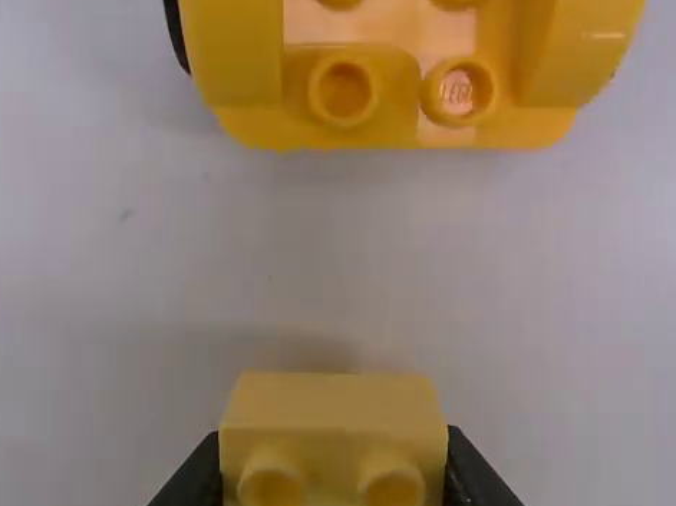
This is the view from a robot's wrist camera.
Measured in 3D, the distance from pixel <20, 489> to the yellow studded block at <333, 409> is 72 mm.
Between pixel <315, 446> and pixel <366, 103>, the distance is 48 mm.
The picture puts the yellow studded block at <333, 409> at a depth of 84 mm.
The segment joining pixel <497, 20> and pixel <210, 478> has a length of 71 mm.
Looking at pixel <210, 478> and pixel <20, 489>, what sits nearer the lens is pixel <210, 478>.
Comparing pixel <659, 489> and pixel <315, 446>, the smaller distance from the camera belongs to pixel <315, 446>.
